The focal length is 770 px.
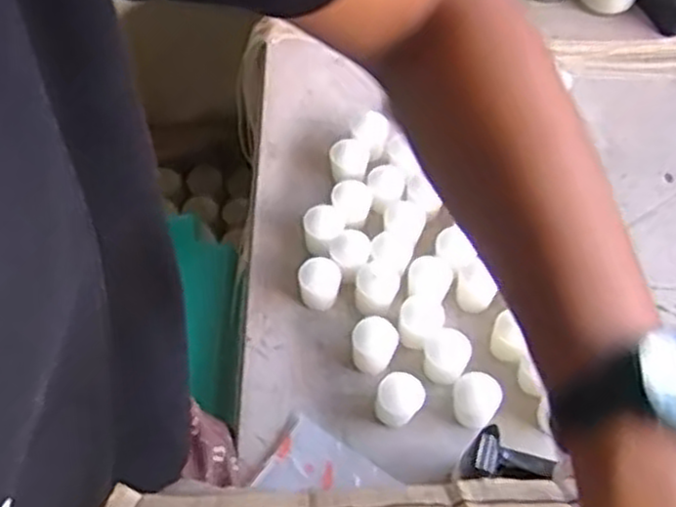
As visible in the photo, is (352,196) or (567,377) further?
(352,196)

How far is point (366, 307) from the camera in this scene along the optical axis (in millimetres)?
713

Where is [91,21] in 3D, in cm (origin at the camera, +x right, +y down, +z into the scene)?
(-7.9, -7.4, 24.8)

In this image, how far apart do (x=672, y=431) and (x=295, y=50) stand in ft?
2.491

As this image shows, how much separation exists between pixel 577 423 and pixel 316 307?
50.1cm

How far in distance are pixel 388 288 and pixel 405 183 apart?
0.411ft

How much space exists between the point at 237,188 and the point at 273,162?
23.74 inches

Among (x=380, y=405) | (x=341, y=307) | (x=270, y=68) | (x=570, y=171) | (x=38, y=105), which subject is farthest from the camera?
(x=270, y=68)

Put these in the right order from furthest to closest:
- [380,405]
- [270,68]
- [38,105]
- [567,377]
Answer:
1. [270,68]
2. [380,405]
3. [567,377]
4. [38,105]

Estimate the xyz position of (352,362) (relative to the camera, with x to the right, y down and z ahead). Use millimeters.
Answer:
(13, 102, 714)

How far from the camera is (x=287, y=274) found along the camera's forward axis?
2.517 ft

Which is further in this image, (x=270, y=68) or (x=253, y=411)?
(x=270, y=68)

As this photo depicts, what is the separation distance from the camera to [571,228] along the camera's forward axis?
26.9 centimetres

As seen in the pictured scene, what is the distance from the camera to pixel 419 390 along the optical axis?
0.652m

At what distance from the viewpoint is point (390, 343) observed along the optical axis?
26.85 inches

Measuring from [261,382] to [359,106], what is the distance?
1.085ft

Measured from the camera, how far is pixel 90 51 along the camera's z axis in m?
0.254

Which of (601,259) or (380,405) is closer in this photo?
(601,259)

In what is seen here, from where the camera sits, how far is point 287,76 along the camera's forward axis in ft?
2.907

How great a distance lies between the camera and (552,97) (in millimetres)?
294

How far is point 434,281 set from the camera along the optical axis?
714 mm

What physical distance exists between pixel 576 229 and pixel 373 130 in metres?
0.565

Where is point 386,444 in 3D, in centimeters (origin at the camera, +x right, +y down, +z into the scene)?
(4.2, 16.6, 66.3)
